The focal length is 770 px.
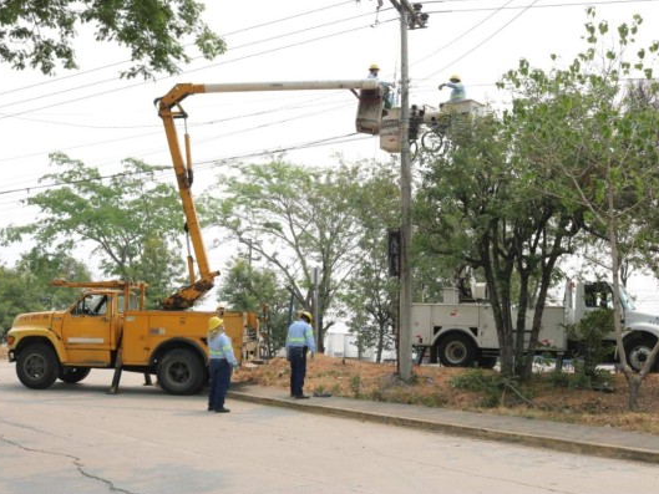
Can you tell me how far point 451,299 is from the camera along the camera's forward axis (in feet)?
67.0

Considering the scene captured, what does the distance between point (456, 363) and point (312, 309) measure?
60.4 feet

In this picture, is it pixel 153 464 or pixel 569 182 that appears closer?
pixel 153 464

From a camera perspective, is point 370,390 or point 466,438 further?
point 370,390

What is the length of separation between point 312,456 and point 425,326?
11.2 meters

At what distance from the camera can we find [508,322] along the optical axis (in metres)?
15.6

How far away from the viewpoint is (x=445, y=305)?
20.1 metres

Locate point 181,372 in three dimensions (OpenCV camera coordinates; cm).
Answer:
(-313, 266, 1622)

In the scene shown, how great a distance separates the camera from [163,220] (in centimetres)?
3891

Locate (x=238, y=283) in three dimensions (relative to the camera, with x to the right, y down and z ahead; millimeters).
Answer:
(-4732, 1881, 39895)

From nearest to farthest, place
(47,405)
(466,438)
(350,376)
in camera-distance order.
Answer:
(466,438), (47,405), (350,376)

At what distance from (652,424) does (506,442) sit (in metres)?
2.28

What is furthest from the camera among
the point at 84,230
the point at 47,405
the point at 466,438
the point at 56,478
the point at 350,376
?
the point at 84,230

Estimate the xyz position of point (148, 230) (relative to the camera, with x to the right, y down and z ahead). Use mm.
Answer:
(-9260, -830, 39351)

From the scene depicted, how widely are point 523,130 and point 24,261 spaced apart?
1284 inches

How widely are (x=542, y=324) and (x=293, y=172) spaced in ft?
64.5

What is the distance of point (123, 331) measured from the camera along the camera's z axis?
1633 cm

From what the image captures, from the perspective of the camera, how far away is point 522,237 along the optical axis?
49.0 ft

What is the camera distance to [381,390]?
1532 centimetres

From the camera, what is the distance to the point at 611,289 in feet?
55.0

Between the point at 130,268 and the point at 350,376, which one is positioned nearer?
the point at 350,376

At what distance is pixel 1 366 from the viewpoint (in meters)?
23.6

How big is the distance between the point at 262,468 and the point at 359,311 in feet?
97.1
